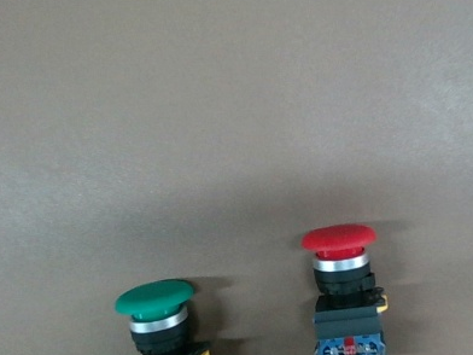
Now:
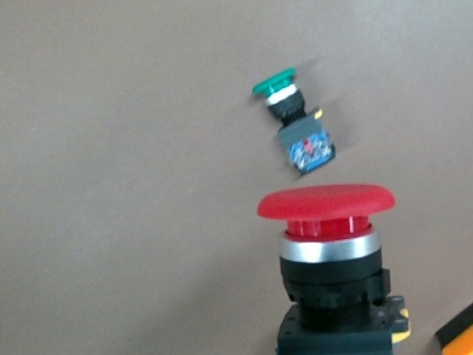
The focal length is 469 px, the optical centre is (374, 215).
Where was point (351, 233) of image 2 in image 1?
moved
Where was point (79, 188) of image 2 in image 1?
out of view
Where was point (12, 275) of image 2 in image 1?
out of view
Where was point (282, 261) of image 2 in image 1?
moved
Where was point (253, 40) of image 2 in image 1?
[160, 226]
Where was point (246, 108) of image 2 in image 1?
[118, 304]
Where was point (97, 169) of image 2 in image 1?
out of view
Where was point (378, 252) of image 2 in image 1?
moved
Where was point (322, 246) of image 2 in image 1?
moved
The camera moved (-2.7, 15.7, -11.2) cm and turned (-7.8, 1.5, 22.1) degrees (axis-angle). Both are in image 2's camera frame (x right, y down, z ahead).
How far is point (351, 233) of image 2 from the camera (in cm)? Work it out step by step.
In image 1: it moved, so can't triangulate
Estimated depth ≈ 12.7 cm
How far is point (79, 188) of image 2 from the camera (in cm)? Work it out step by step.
In image 1: out of view, so can't triangulate
Estimated depth ≈ 38.8 cm
